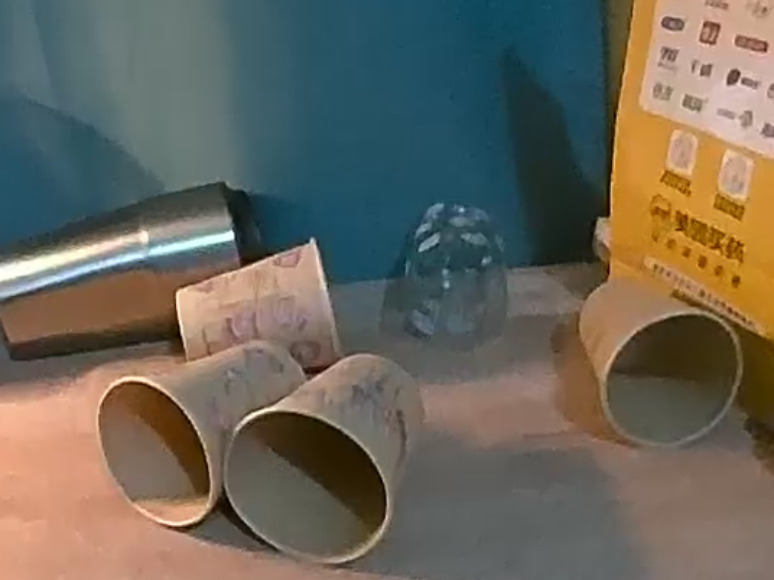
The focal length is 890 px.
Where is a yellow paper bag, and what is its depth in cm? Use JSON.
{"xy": [744, 139], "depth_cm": 37.8}
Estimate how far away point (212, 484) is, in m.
0.376
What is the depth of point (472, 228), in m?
0.529
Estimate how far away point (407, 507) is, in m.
0.400
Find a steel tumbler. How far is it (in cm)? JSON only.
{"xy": [116, 290], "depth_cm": 51.8}
